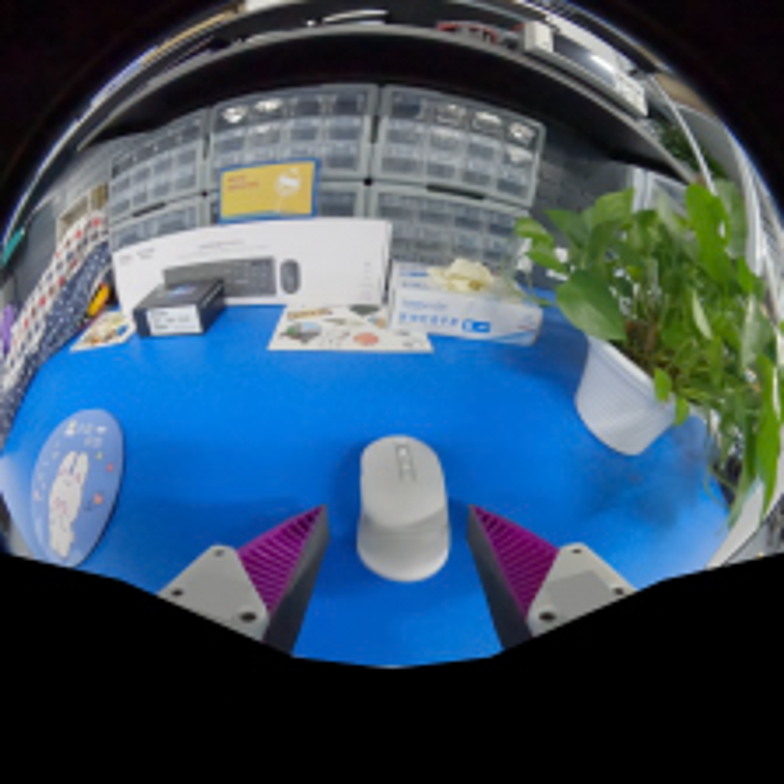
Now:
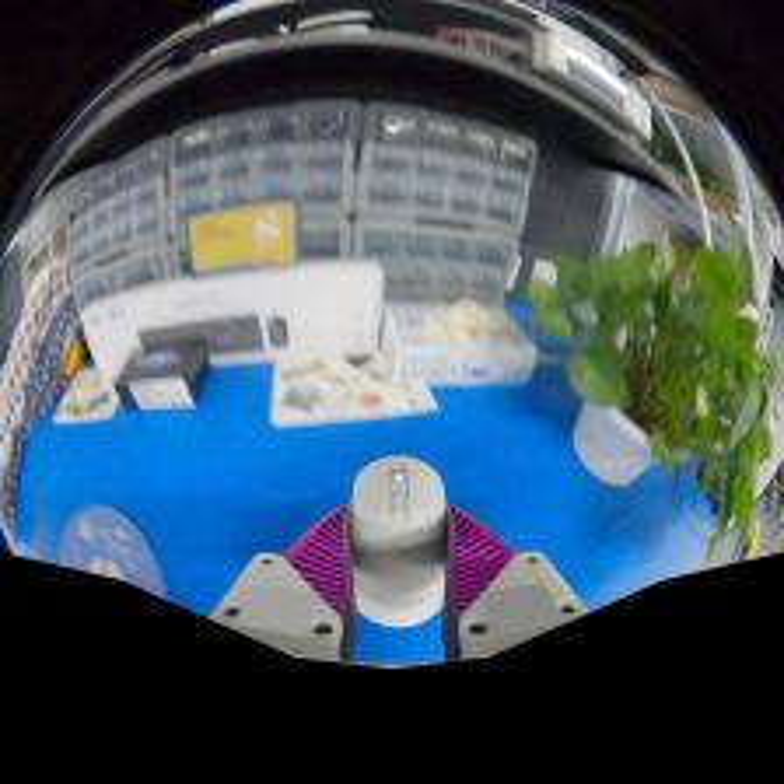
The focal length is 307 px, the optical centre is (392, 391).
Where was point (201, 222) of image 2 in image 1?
[231, 175]
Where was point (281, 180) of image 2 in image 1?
[306, 146]
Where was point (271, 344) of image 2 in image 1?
[282, 288]
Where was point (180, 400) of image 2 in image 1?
[189, 326]
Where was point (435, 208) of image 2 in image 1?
[446, 177]
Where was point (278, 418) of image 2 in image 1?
[275, 346]
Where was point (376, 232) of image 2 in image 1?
[389, 195]
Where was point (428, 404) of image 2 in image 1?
[424, 347]
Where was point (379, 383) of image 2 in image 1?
[379, 327]
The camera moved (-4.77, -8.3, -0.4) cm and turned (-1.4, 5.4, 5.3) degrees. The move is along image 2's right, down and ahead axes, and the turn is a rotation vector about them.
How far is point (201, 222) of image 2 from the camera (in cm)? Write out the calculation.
In image 1: (231, 175)
Lens distortion: too large to triangulate
Estimated depth ≈ 27.9 cm
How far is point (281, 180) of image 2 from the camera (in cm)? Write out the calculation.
In image 1: (306, 146)
Lens distortion: too large to triangulate
Estimated depth ≈ 32.3 cm
